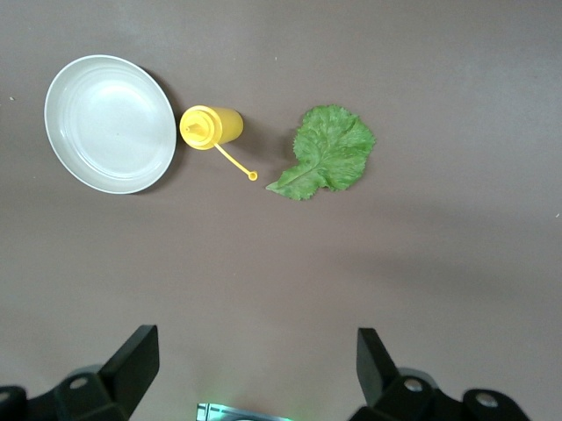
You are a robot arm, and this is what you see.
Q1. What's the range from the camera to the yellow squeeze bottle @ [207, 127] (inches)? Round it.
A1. 14

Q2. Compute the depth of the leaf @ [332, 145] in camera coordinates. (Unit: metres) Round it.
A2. 0.49

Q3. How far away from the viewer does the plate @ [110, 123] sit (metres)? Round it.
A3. 0.51

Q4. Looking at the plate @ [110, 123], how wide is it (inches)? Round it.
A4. 8

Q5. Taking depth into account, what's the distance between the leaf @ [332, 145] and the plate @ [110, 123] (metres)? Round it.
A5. 0.34

